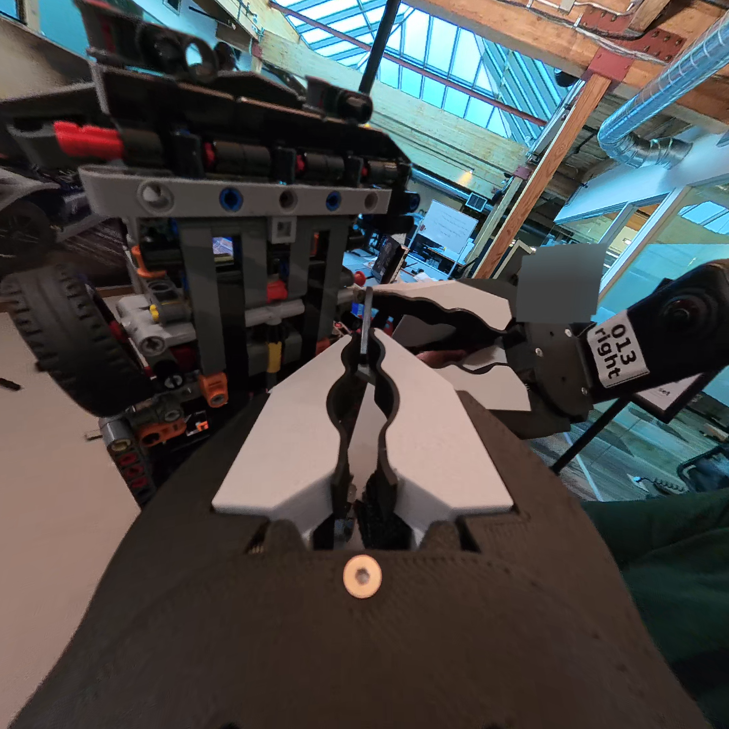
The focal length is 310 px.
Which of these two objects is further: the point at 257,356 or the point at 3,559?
the point at 3,559

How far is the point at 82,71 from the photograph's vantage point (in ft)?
1.045

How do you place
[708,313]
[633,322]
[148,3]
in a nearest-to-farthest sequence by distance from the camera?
[708,313] < [633,322] < [148,3]

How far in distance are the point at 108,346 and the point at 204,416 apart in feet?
0.143

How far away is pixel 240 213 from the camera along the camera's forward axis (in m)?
0.078

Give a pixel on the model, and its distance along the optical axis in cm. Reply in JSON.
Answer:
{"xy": [236, 221], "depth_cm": 8.2}

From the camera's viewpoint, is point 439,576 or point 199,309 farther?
point 199,309

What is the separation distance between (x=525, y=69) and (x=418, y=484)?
6271mm

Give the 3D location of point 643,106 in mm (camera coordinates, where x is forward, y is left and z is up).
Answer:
(2610, -2383, 2198)

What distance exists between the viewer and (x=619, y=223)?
13.406 feet

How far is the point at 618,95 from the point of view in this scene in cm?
334.5

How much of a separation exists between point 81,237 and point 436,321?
0.483 m

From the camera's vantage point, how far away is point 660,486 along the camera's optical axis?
2.639 metres

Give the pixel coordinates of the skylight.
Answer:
(426, 51)

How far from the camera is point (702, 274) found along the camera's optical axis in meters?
0.137

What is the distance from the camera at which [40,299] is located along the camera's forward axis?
74 millimetres

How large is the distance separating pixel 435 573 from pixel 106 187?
0.095m

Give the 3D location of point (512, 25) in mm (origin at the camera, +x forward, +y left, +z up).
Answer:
(2969, -1432, 3293)

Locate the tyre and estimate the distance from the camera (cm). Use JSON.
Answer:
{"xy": [59, 339], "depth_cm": 7.4}

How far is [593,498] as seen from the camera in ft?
7.137
